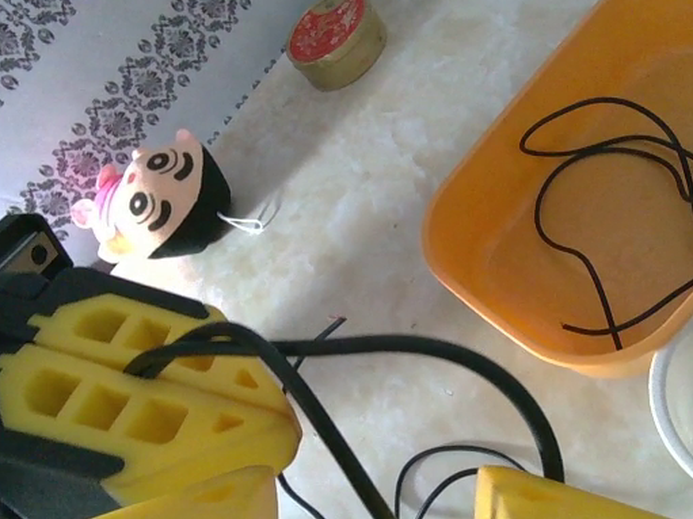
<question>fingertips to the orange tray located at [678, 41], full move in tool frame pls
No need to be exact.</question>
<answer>Move 0.20 metres to the right, 0.07 metres up and 0.31 metres forward.</answer>
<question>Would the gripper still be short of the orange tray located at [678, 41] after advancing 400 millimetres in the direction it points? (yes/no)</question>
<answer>no</answer>
